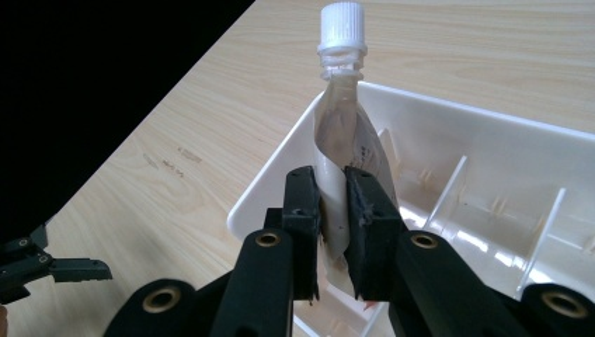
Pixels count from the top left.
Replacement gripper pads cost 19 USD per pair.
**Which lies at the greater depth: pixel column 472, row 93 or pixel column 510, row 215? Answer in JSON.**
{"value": "pixel column 472, row 93"}

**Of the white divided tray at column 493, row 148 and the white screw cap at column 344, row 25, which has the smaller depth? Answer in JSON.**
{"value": "white screw cap"}

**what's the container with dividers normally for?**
It's normally used to keep small items sorted in separate compartments.

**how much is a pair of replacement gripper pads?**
A pair costs 19 USD.

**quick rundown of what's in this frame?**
A black gripper is holding a soft pouch with a white cap over a white divided tray on a light wood-grain table, with another black gripper partly visible at the left edge.

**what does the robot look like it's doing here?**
It looks like it's picking a capped pouch out of a tray or placing it in one.

